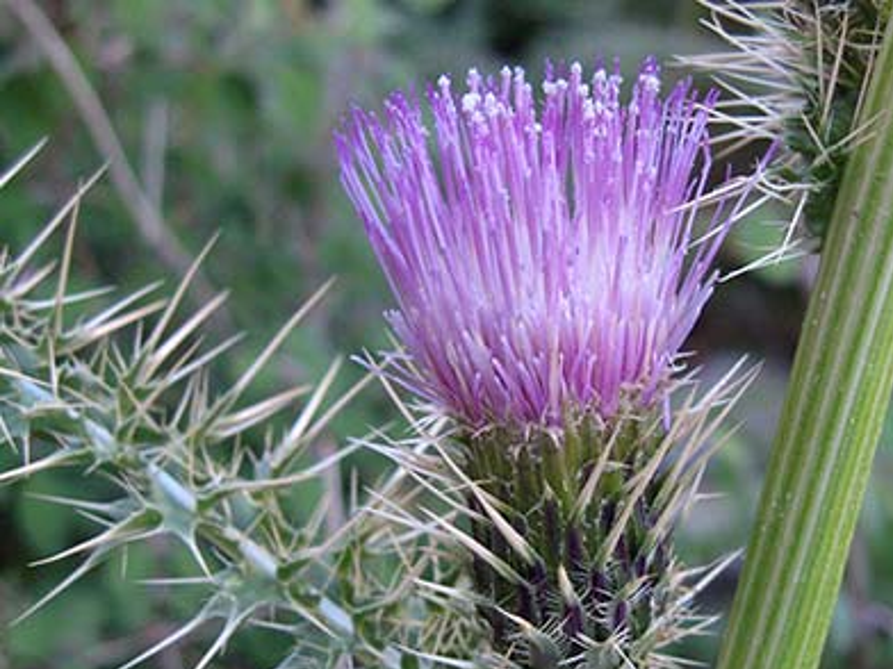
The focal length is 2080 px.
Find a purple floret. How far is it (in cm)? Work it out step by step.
Position in the image: (538, 240)
Edges: (429, 89), (657, 403)
Size in pixels = √((657 - 429)² + (403 - 89)²) = 388 px
Physical size ≈ 2.9 cm
Depth = focal length × physical size / size in pixels = 2080 × 2.9 / 388 = 15.5 cm
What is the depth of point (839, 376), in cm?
14.8
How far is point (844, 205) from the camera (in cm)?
15.0
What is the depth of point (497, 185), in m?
0.152
